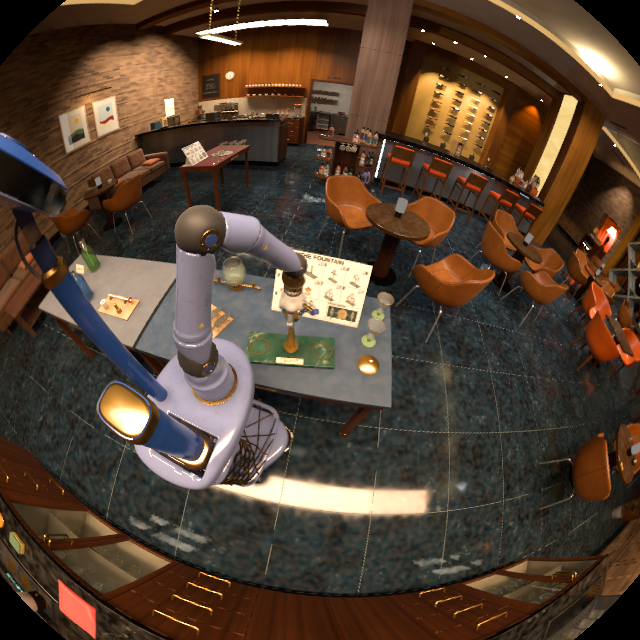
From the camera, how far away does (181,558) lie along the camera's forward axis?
856mm

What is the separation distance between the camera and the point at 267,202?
3444mm

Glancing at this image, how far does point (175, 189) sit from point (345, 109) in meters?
8.415

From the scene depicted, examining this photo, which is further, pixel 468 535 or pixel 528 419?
pixel 528 419

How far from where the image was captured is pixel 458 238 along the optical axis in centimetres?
357.0

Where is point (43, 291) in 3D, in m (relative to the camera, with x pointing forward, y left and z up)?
(1.748, 3.674, 0.379)

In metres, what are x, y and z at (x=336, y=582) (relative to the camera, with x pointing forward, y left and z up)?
(0.908, -0.104, -1.648)

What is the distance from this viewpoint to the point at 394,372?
1921mm

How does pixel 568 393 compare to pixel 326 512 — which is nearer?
pixel 326 512

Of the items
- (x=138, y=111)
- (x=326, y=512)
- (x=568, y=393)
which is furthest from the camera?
(x=138, y=111)

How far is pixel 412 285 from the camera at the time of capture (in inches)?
102.83

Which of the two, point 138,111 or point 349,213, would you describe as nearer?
point 349,213

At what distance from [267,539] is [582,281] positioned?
20.512ft

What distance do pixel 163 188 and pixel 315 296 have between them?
15.697ft

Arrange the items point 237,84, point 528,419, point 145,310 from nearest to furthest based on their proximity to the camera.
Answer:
point 145,310 < point 528,419 < point 237,84

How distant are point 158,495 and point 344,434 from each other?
1387 mm

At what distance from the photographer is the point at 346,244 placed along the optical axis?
9.609ft

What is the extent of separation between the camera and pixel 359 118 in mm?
3554

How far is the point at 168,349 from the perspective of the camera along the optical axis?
3.181 feet

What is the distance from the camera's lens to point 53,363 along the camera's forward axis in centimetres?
142.4

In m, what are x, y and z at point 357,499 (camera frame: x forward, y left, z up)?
(1.297, -0.244, -1.170)

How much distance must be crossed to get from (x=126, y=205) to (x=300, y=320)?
10.721 ft

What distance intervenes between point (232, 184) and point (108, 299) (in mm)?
3659
